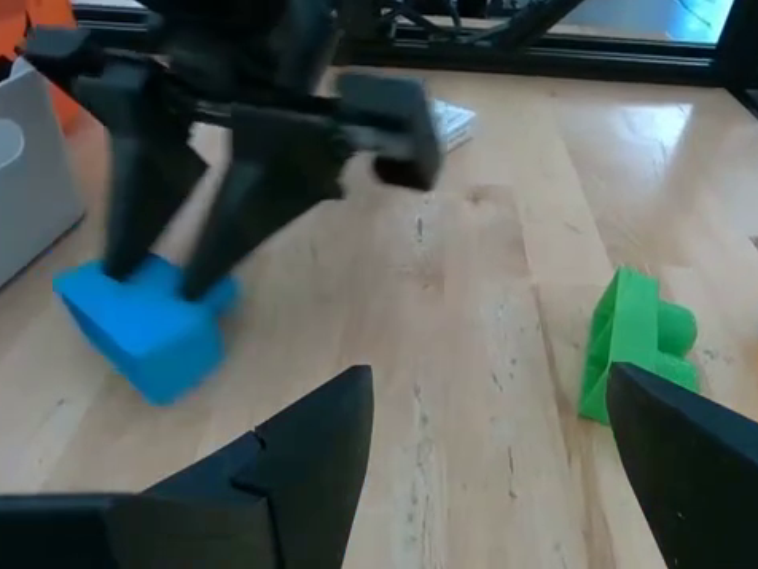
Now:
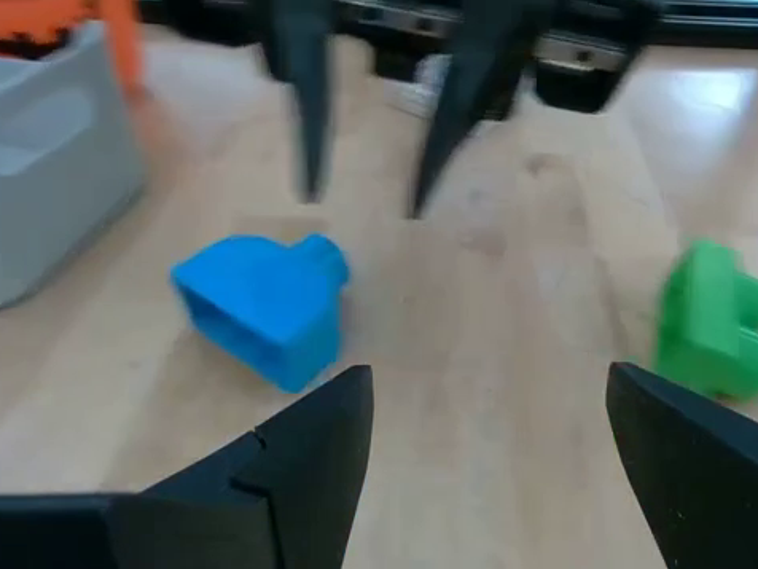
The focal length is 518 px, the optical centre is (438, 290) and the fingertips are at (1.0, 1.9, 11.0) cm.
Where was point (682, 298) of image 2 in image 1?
[608, 326]
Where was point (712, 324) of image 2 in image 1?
[632, 350]
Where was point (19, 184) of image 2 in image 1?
out of view
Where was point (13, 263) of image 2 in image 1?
out of view
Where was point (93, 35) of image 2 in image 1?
[26, 68]
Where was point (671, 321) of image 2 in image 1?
[599, 348]
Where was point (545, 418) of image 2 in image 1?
[477, 445]
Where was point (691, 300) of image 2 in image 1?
[613, 327]
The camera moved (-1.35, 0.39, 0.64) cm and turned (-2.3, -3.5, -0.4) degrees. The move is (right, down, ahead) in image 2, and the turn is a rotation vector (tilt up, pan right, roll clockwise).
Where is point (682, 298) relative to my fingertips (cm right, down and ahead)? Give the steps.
Match in image 1: (608, 326)
Lens distortion: small
Without the rotation = (608, 326) rotated by (2.3, 3.5, 0.4) degrees = (643, 307)
Parallax in x = 643 - 682 = -39 px
Pixels from centre = 643 - 438 = 205 px
Depth = (focal length × move right - pixels from centre × move ahead) / parallax = (518 × (-1.35) - 205 × 0.64) / (-39) = (-699.3 - 131.2) / (-39) = -830.5 / (-39) = 21.3 cm
Right of the camera = (x - centre x) × depth / focal length = (682 - 438) × 21.3 / 518 = 10.0 cm
Down from the camera = (y - centre y) × depth / focal length = (298 - 290) × 21.3 / 518 = 0.3 cm
From the fingertips = (right, down, depth) - fingertips = (10.0, 0.3, 21.3) - (1.0, 1.9, 11.0) = (9.0, -1.6, 10.3) cm
Would closing now pinch that exact spot? no
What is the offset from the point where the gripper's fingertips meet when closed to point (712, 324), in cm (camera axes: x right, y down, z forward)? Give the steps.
Match in image 1: (632, 350)
Lens distortion: small
Without the rotation = (632, 350) rotated by (2.3, 3.5, 0.4) degrees = (668, 332)
Parallax in x = 668 - 712 = -44 px
Pixels from centre = 668 - 438 = 230 px
Depth = (focal length × move right - pixels from centre × move ahead) / parallax = (518 × (-1.35) - 230 × 0.64) / (-44) = (-699.3 - 147.2) / (-44) = -846.5 / (-44) = 19.2 cm
Right of the camera = (x - centre x) × depth / focal length = (712 - 438) × 19.2 / 518 = 10.2 cm
Down from the camera = (y - centre y) × depth / focal length = (324 - 290) × 19.2 / 518 = 1.3 cm
From the fingertips = (right, down, depth) - fingertips = (10.2, 1.3, 19.2) - (1.0, 1.9, 11.0) = (9.2, -0.6, 8.2) cm
Would closing now pinch that exact spot? no
